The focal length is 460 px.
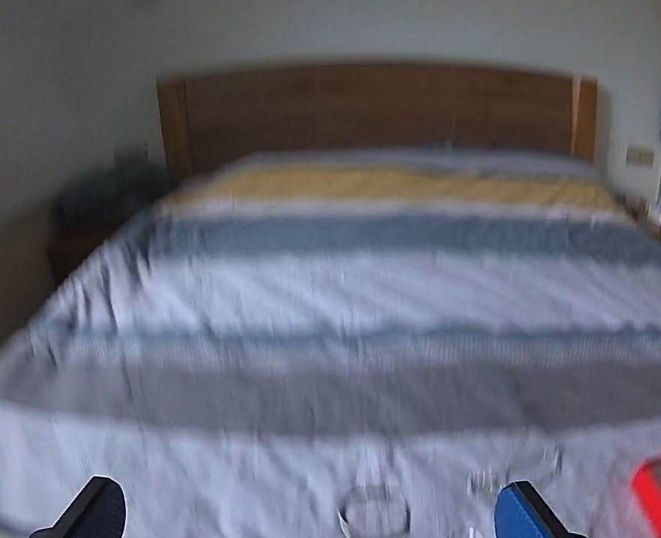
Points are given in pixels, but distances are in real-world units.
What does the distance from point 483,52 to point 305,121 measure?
807mm

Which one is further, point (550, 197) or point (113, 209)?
point (113, 209)

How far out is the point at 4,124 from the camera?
134.1 cm

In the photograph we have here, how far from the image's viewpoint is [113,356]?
68.9 cm

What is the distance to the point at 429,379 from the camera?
2.017 ft

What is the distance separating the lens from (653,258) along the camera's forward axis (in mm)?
1076

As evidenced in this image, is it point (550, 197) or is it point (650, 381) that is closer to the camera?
point (650, 381)

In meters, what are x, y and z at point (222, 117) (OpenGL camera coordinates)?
(-0.432, 0.640, -1.816)

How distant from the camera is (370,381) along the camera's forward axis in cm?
62.0

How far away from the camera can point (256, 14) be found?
1.69 m

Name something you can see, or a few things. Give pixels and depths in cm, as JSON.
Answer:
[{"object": "striped bedspread", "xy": [374, 307], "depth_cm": 81.5}]

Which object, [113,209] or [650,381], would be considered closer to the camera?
[650,381]

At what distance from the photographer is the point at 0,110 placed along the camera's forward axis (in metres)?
1.31

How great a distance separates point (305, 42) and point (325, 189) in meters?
0.73

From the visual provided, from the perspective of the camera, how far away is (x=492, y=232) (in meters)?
1.19

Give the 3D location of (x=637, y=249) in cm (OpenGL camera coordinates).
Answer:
(88.9, 9.7, -113.6)

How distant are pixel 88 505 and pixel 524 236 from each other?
4.060 feet

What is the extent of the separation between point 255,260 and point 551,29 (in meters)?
1.67
